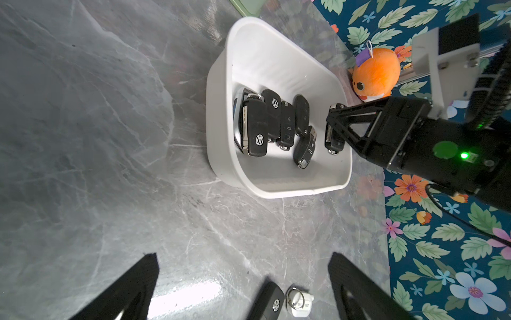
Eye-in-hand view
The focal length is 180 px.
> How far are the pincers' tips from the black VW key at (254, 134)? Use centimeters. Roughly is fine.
14
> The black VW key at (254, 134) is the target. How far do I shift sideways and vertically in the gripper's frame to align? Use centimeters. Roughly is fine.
1 to the right and 2 up
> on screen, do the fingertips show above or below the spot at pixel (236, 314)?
above
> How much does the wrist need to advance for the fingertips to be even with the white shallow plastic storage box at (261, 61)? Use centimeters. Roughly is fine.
19
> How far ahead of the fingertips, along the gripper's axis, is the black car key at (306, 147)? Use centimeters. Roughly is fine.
20
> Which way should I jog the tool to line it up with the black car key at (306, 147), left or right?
right
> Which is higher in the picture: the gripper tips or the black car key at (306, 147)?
the black car key at (306, 147)
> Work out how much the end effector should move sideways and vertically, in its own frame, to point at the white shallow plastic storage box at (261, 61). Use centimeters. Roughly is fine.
2 to the right and 9 up
